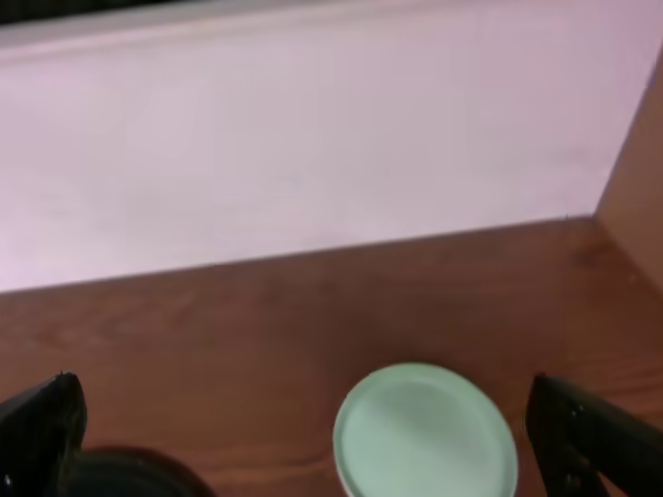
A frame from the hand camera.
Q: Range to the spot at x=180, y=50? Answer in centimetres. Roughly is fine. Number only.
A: 49
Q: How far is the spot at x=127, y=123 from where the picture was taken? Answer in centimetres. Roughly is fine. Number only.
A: 53
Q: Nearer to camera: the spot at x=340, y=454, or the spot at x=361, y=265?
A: spot at x=340, y=454
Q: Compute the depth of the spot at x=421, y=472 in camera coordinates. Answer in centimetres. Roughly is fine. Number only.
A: 47
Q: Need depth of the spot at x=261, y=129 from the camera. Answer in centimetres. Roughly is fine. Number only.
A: 57
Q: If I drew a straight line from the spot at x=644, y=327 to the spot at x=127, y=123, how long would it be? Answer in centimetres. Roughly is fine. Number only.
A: 70
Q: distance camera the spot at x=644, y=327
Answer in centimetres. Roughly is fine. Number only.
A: 60
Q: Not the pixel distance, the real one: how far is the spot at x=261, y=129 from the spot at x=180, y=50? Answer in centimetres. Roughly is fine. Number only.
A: 13
